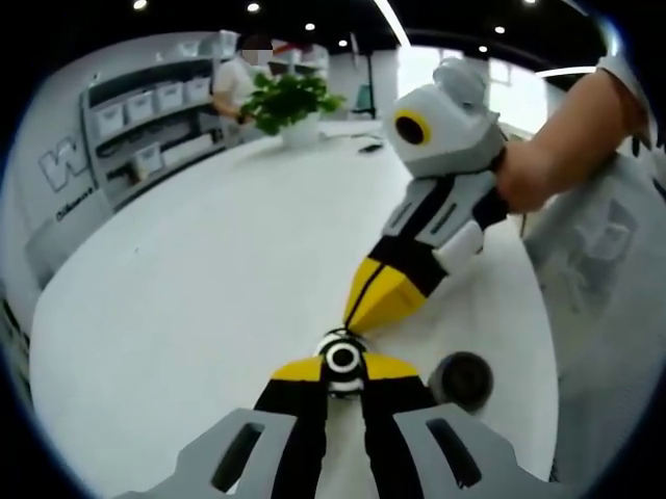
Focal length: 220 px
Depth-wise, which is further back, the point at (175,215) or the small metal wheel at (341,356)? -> the point at (175,215)
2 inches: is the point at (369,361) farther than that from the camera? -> yes
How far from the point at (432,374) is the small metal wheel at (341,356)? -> Approximately 2.3 inches.
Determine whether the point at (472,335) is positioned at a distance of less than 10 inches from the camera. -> yes
